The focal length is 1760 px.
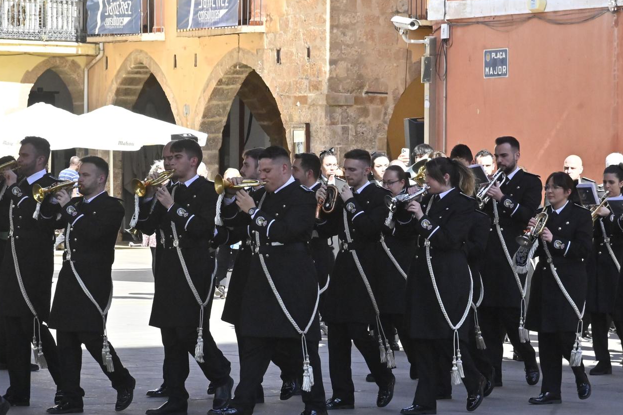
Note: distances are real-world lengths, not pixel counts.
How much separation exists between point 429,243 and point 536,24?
11741 millimetres

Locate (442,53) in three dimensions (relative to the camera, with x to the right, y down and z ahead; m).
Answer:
(1.77, -2.08, 23.90)

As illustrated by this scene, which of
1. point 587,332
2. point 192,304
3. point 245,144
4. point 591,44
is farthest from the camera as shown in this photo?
point 245,144

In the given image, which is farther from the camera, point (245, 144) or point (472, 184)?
point (245, 144)

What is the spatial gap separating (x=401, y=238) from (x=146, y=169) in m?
24.4

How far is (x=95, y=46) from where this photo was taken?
35799mm

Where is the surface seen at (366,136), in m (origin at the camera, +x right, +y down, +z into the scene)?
(0.93, -1.21, 29.95)

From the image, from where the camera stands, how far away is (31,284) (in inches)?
443

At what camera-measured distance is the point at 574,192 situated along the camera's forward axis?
12.0m

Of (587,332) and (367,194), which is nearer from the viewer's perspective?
(367,194)

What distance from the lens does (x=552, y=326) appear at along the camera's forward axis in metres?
11.6

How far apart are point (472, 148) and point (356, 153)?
12.2m

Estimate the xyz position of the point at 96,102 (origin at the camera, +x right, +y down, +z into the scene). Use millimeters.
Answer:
(-4405, -2157, 35998)

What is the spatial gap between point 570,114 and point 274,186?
1189 centimetres

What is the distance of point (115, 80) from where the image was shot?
35268 mm

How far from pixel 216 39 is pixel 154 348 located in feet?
57.6

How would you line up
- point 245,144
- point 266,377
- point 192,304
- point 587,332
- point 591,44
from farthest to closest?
point 245,144 → point 591,44 → point 587,332 → point 266,377 → point 192,304

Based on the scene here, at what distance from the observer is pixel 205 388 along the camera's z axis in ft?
41.1

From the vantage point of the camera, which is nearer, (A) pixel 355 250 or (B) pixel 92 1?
(A) pixel 355 250

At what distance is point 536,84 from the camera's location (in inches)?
884

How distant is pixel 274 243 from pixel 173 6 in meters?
23.4

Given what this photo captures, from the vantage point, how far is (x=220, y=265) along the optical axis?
15.6m

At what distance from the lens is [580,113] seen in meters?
21.8
